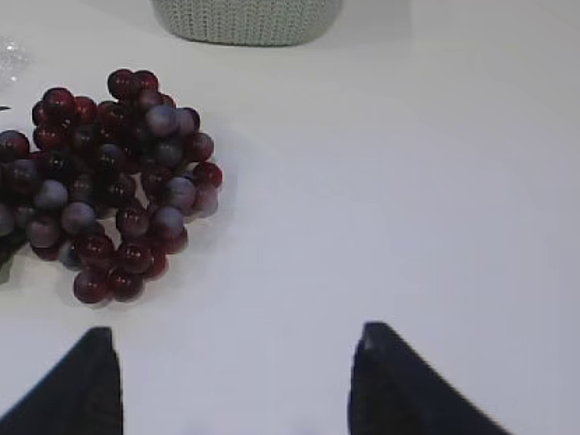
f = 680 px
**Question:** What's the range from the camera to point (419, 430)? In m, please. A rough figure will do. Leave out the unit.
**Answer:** 0.09

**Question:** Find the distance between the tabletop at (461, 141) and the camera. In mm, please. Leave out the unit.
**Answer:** 468

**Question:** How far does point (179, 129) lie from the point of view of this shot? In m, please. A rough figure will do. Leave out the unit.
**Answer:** 0.40

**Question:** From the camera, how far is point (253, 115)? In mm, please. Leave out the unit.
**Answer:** 464

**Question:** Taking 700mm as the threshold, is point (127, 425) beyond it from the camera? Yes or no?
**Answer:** No

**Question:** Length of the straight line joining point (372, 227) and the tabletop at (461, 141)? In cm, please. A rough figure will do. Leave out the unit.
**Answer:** 10

